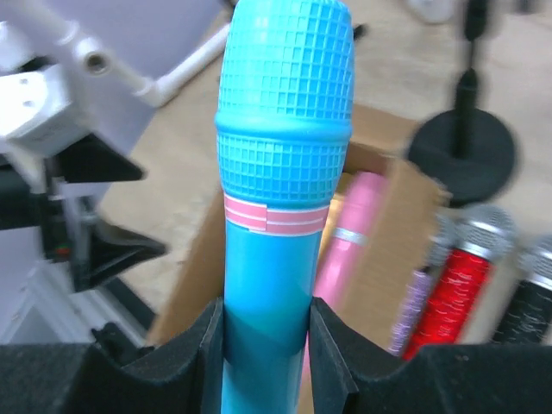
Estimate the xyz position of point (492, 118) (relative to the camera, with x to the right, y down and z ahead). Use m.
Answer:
(0.222, -0.091, 0.383)

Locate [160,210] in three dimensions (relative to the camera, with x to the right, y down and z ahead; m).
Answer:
(-0.169, 0.005, 0.549)

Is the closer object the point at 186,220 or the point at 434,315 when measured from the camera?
the point at 434,315

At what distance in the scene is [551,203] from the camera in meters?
0.354

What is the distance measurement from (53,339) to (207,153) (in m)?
0.369

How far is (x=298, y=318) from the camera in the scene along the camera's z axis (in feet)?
0.405

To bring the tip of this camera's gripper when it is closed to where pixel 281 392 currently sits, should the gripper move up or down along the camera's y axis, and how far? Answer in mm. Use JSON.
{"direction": "down", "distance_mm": 27}

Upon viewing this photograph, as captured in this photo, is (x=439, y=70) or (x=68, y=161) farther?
(x=439, y=70)

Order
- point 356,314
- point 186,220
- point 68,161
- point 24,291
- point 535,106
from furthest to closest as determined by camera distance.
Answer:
point 24,291, point 186,220, point 535,106, point 68,161, point 356,314

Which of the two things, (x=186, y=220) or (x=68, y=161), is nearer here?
(x=68, y=161)

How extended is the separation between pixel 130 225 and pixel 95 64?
0.229 m

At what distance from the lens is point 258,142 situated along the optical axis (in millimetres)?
101

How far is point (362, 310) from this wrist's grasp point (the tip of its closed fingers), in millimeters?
155

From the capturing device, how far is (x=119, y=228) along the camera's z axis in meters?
0.287

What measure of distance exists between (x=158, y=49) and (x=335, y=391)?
0.621 meters

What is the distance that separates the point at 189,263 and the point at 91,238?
9.6cm

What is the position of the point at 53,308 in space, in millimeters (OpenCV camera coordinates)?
(-350, 159, 579)

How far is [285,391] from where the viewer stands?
13.1 centimetres

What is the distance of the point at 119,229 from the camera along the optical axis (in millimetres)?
286

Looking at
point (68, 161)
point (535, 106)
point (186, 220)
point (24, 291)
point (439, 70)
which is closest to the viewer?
point (68, 161)

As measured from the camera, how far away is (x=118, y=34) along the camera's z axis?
54.1 centimetres

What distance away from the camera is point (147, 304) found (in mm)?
515

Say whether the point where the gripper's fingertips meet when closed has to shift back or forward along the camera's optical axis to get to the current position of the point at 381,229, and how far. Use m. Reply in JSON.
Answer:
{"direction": "forward", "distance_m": 0.135}

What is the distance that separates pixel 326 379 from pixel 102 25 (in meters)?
0.576

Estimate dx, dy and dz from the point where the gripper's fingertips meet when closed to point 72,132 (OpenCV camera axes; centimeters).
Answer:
(-12.1, -8.3, 8.0)

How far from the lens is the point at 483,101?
0.405m

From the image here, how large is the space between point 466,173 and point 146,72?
490mm
